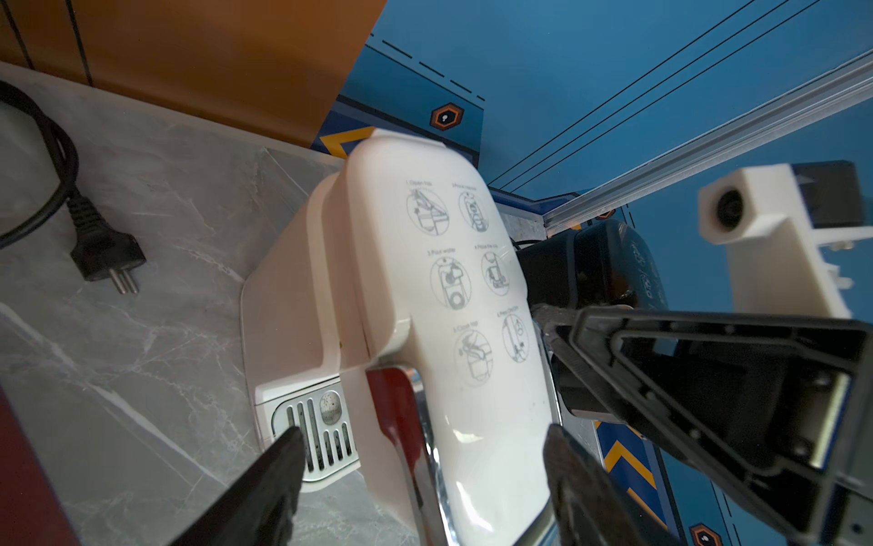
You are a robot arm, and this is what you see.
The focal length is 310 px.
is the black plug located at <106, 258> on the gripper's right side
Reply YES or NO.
NO
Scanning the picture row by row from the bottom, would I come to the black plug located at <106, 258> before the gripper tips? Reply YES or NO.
NO
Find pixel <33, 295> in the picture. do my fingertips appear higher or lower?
lower
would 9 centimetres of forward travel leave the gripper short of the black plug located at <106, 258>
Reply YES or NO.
YES
